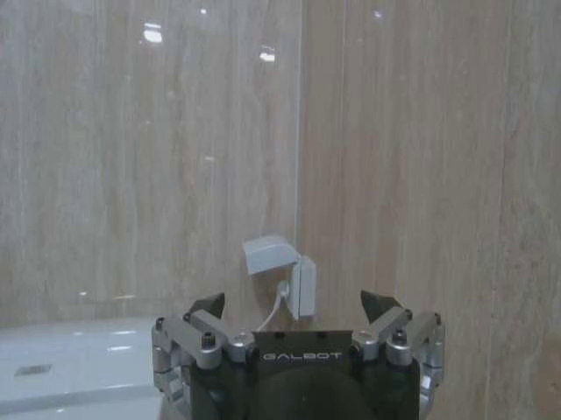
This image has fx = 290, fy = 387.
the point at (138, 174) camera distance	0.60 meters
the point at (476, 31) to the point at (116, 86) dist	0.64 meters
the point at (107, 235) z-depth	0.58 meters
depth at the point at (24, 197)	0.55 meters
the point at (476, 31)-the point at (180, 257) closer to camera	the point at (476, 31)
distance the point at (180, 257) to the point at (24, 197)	0.31 meters
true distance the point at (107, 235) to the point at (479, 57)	0.65 meters
